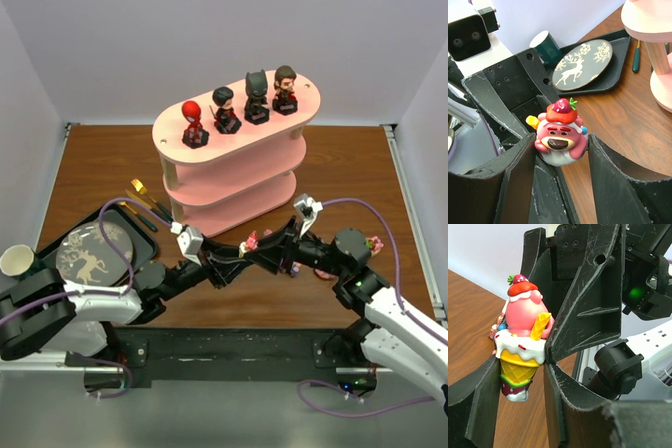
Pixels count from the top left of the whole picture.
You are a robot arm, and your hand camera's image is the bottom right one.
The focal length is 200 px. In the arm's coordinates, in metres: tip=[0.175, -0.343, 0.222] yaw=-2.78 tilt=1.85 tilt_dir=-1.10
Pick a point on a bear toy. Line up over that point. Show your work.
Bear toy: pixel (522, 321)
Where the gripper would land: (522, 360)
Gap right in the image ≈ -0.012 m
Gap up in the image ≈ -0.008 m (measured parallel to the ground, though from here the point appears above the landing spot)
Image right, in the arm's axes = (cos(yaw), sin(yaw)) = (cos(-2.78), sin(-2.78)) = (-0.935, -0.354)
Image up, in the arm's axes = (-sin(yaw), cos(yaw)) = (0.354, -0.935)
Move = gap right × image right + gap up × image up = -0.012 × (-0.935, -0.354) + (-0.008) × (0.354, -0.935) = (0.008, 0.012) m
Goal = tip + move = (0.175, -0.343) + (0.008, 0.012) = (0.183, -0.331) m
Length of the move = √(0.008² + 0.012²) = 0.014 m
Lined up already (within 0.02 m)? 0.014 < 0.02, so yes
